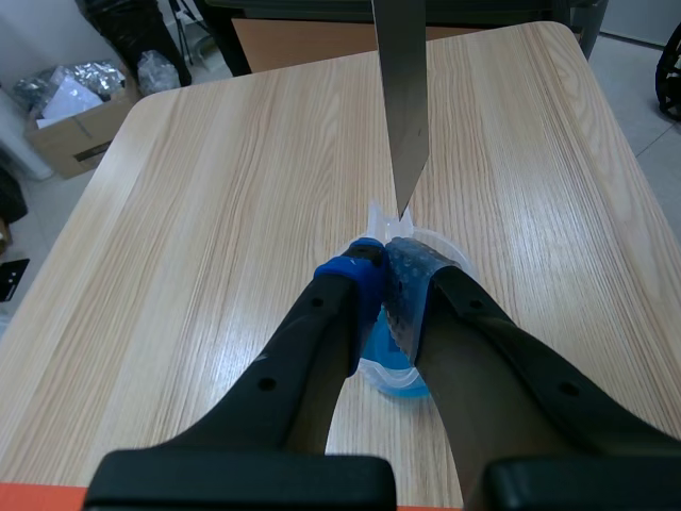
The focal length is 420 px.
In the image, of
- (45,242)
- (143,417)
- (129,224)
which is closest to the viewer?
(143,417)

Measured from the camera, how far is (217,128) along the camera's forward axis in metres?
0.545

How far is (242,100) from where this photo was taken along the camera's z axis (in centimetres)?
57.0

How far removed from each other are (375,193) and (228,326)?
0.187 meters

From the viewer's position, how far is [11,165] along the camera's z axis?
202.5 centimetres

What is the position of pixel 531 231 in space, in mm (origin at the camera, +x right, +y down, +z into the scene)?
(156, -26, 346)

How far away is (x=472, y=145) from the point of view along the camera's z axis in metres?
0.421

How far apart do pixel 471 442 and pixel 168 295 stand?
1.191 feet

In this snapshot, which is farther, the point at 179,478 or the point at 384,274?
the point at 384,274

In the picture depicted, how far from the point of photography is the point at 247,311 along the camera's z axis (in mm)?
364

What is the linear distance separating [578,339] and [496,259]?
85 millimetres

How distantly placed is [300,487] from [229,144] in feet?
1.710

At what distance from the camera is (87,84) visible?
1.937 metres

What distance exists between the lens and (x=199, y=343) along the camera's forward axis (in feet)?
1.167

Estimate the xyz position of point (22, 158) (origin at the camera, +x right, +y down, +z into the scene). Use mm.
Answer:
(-1510, -494, 1947)

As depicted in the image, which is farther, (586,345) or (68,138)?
(68,138)

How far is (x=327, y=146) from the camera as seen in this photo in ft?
1.548
